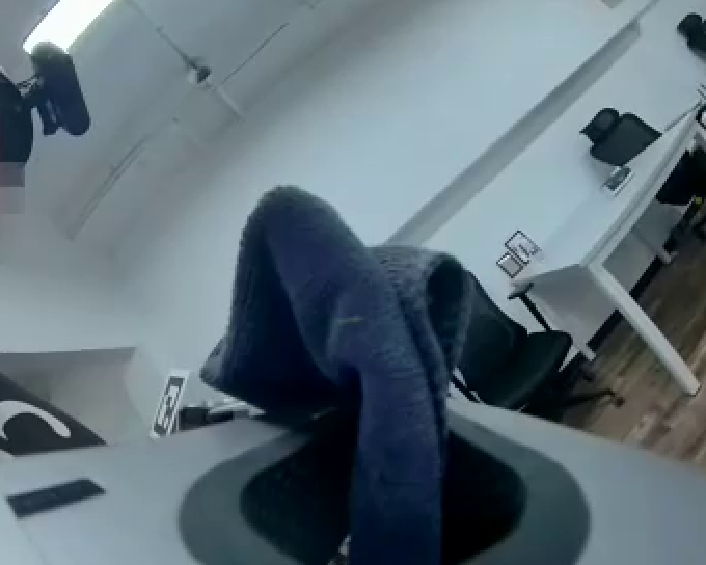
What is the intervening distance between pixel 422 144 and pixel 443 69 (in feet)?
2.208

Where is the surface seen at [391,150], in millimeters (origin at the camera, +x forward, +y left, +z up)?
(2005, -245, 892)

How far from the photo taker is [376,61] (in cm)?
207.5

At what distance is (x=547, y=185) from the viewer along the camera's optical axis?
1850mm

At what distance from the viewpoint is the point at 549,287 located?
1824 mm

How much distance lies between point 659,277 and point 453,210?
153.8 cm

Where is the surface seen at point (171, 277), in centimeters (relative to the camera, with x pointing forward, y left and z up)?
(229.6, 138.3, 1.9)

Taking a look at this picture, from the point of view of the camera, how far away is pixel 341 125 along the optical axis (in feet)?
6.882

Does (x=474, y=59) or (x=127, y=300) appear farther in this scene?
(x=127, y=300)

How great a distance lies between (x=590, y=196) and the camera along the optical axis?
1.594 m

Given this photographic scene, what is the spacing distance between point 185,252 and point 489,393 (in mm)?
2233

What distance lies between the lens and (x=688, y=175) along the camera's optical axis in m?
1.133

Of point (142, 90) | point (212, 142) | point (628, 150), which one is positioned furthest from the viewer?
point (212, 142)

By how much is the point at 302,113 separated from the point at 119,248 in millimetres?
1916

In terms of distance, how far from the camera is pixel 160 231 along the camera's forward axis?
2366 millimetres

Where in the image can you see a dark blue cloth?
(354,320)

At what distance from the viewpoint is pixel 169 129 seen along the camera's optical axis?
2040 millimetres

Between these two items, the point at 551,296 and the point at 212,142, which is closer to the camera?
the point at 551,296
